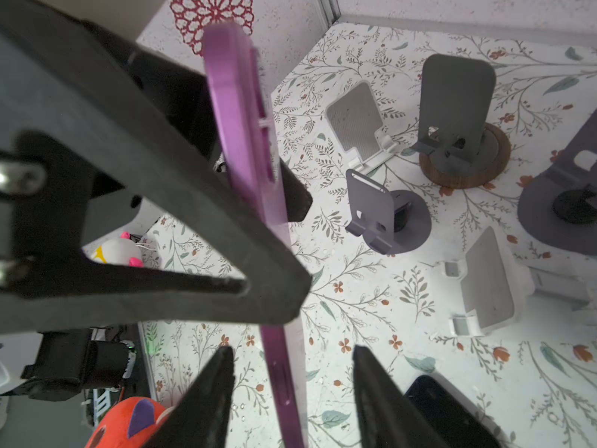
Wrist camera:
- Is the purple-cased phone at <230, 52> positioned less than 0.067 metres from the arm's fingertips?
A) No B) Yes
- A
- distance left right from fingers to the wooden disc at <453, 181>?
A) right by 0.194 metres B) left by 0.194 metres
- A
